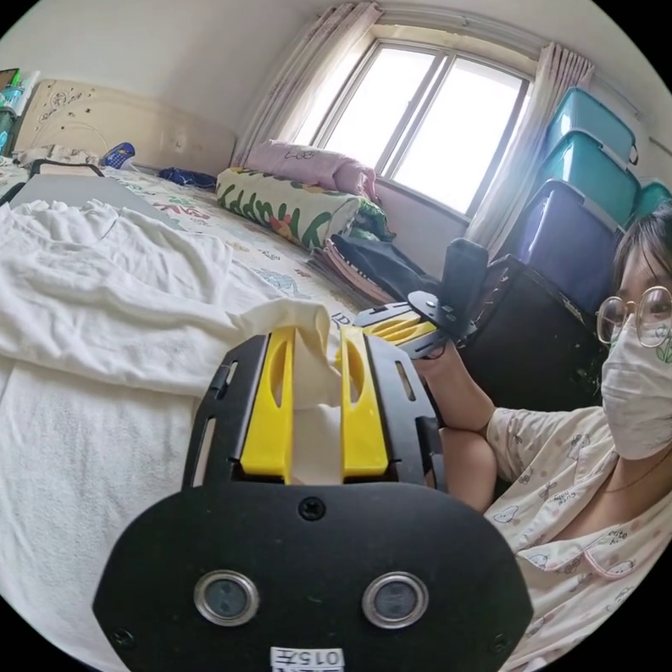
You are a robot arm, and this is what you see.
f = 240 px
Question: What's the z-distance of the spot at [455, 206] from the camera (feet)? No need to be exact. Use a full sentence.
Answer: The spot at [455, 206] appears at a camera distance of 6 feet.

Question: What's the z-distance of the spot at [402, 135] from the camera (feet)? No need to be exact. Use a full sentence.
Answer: The spot at [402, 135] appears at a camera distance of 6 feet.

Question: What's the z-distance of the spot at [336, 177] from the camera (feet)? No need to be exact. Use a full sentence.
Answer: The spot at [336, 177] appears at a camera distance of 4 feet.

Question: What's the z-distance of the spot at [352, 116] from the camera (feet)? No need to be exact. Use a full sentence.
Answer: The spot at [352, 116] appears at a camera distance of 7 feet.

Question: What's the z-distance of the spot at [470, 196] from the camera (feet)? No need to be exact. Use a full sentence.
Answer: The spot at [470, 196] appears at a camera distance of 6 feet.

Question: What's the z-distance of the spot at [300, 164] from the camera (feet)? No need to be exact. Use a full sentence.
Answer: The spot at [300, 164] appears at a camera distance of 4 feet.

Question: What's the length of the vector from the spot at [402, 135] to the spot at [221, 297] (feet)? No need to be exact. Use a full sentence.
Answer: The vector from the spot at [402, 135] to the spot at [221, 297] has a length of 8 feet.

